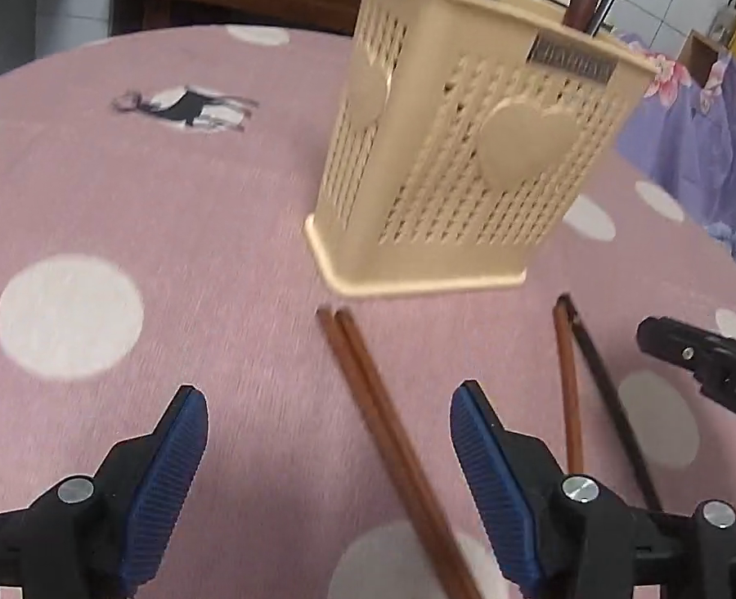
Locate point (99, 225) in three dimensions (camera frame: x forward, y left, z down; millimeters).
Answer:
(233, 139, -37)

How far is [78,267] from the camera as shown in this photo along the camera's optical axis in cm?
21.0

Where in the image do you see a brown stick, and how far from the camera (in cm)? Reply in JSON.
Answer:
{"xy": [570, 394], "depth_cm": 24.6}

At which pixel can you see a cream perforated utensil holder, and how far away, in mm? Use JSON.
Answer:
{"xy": [460, 156], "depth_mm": 203}

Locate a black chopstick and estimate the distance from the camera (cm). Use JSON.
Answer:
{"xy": [615, 402], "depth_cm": 25.1}

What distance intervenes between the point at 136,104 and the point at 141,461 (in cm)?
31.9

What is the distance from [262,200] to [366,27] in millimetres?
126

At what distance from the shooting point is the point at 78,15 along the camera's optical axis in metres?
0.683

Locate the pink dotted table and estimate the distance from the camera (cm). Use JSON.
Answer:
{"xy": [2, 205], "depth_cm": 21.7}

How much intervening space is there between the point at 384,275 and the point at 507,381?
0.083m

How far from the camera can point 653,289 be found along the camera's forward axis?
0.355m

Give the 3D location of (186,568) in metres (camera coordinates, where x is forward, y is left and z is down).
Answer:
(0.144, 0.059, 0.092)

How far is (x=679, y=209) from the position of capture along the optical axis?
0.498m

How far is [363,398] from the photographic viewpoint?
209 mm

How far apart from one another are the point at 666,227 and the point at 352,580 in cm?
45.8

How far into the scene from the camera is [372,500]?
18.2 centimetres

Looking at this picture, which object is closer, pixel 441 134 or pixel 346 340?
pixel 441 134

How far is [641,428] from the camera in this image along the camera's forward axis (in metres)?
0.250

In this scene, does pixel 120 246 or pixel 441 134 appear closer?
pixel 441 134

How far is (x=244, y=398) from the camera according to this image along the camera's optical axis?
196mm

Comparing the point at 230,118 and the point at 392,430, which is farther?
the point at 230,118
